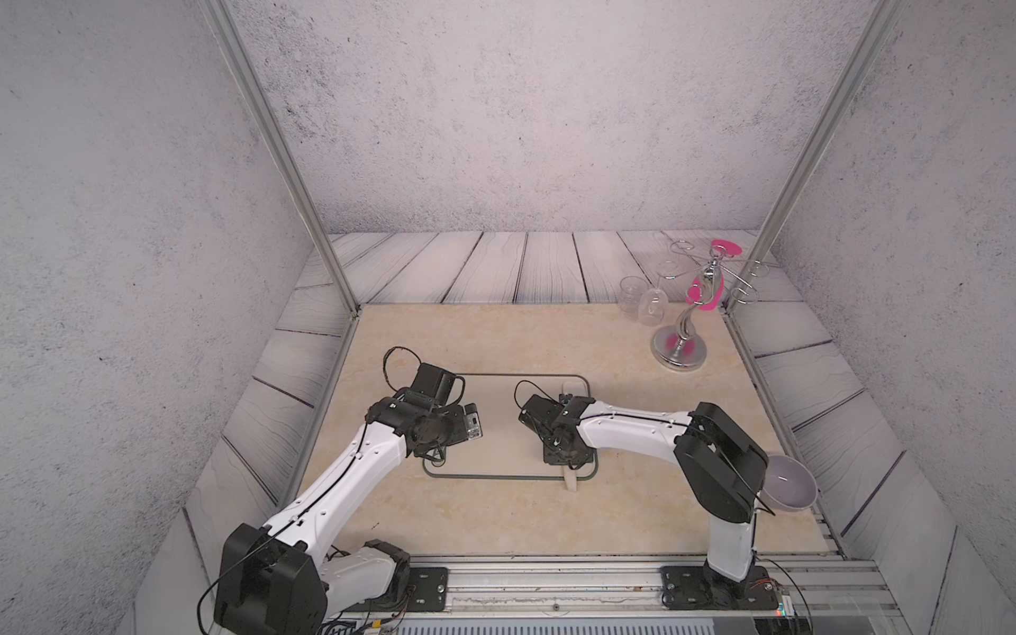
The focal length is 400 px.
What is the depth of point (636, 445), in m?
0.573
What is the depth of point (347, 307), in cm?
124.9
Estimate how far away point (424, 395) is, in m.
0.636
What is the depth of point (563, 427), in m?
0.654
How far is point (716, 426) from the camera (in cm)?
50.9
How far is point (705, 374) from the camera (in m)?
1.068
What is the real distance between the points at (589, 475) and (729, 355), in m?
0.548
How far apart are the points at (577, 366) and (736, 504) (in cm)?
63.3
